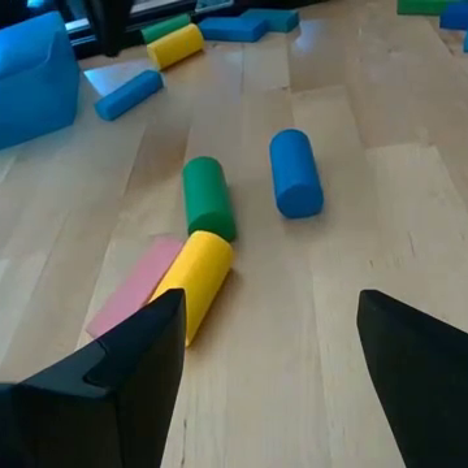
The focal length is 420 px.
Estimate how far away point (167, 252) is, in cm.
26.1
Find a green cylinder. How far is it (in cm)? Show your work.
Location: (209, 213)
Edge pixels: (184, 202), (229, 197)
Apparent size = √((229 − 184)² + (202 − 197)²) = 45 px
True size ≈ 3.0 cm
Distance = focal length × true size ÷ apparent size = 420 × 3.0 ÷ 45 = 28.0 cm
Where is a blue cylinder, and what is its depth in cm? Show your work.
Location: (299, 194)
Edge pixels: (274, 178), (314, 168)
Apparent size = √((314 − 274)² + (178 − 168)²) = 41 px
True size ≈ 2.6 cm
Distance = focal length × true size ÷ apparent size = 420 × 2.6 ÷ 41 = 26.6 cm
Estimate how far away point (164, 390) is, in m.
0.084
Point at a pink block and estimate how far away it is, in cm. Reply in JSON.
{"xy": [129, 298], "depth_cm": 24.5}
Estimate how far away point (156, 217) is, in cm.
31.2
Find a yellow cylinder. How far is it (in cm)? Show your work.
Location: (200, 267)
Edge pixels: (168, 273), (213, 297)
Apparent size = √((213 − 168)² + (297 − 273)²) = 51 px
True size ≈ 2.8 cm
Distance = focal length × true size ÷ apparent size = 420 × 2.8 ÷ 51 = 23.1 cm
